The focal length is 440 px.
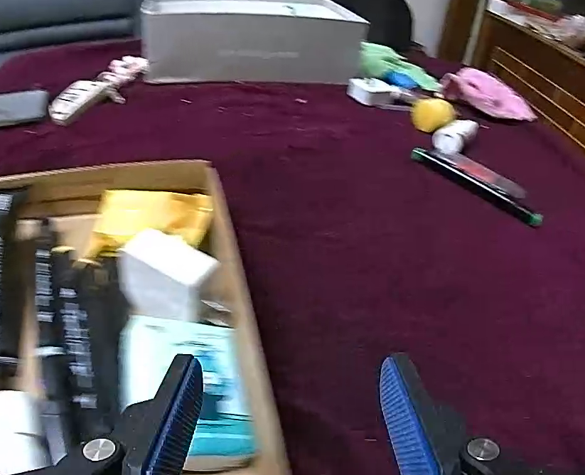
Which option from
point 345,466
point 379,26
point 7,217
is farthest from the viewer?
point 379,26

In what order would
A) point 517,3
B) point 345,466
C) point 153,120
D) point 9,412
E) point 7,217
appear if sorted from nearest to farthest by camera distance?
point 9,412
point 345,466
point 7,217
point 153,120
point 517,3

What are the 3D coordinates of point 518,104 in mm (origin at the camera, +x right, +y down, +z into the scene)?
(352, -211, 594)

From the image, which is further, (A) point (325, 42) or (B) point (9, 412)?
(A) point (325, 42)

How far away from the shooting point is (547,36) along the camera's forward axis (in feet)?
3.473

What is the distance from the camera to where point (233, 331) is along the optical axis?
21.9cm

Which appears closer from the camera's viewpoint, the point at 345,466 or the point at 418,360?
the point at 345,466

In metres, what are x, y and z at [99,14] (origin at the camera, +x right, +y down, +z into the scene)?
(-0.639, -0.751, 1.217)

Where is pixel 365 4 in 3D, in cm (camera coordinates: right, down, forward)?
(27.5, -87.5, 145.7)

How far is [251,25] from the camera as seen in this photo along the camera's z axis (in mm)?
488

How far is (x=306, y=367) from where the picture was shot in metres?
0.232

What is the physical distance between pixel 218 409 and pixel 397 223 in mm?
224

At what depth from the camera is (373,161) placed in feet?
1.385

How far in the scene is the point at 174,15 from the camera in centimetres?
45.8

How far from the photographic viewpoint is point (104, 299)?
0.220 metres

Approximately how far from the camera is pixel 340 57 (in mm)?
541

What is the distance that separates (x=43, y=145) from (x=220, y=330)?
0.982ft

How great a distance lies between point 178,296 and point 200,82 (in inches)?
15.41

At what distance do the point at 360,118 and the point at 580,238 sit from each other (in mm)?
284

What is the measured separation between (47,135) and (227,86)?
231mm

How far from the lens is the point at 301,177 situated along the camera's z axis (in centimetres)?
38.0

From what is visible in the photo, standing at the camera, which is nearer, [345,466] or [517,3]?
[345,466]

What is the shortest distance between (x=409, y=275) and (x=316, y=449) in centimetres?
14.9
